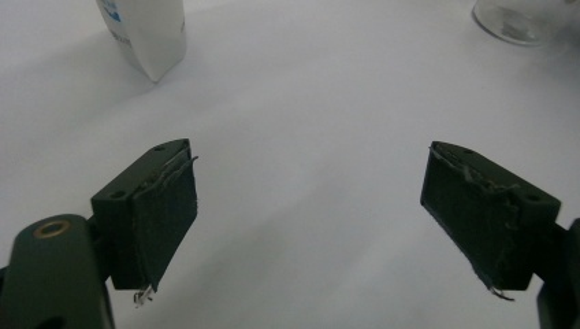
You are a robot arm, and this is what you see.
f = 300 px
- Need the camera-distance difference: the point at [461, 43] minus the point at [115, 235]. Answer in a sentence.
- The gap is 201 mm.
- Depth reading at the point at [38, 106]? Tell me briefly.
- Roughly 171 mm.
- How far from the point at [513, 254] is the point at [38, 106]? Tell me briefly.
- Roughly 230 mm in a straight line.
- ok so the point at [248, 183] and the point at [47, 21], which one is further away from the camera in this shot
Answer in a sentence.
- The point at [47, 21] is the more distant one.
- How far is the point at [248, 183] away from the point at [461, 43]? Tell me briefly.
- 243 mm
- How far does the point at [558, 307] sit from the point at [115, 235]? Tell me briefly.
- About 97 mm apart.
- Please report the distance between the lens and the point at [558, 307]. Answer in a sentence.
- I'd estimate 61 mm.
